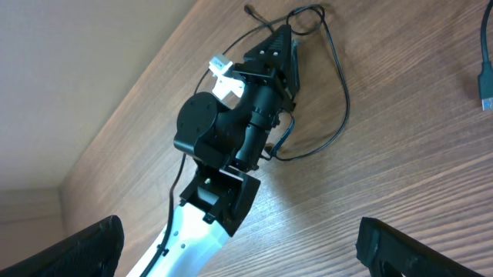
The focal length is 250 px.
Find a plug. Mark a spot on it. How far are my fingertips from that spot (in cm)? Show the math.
Where the fingertips would meet: pixel (243, 229), depth ≈ 9.5 cm
Plug: pixel (485, 78), depth ≈ 24.7 cm
Ahead = object depth − fingertip depth = 24.7 − 9.5 = 15.2 cm
Right of the fingertips ≈ 24.1 cm
Down from the fingertips ≈ -9.5 cm
Straight-line distance = √(ahead² + right² + down²) = √(15.2² + 24.1² + (-9.5)²) = 30.0 cm
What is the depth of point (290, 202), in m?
0.38
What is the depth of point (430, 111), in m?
0.28
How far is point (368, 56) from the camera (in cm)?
32.6
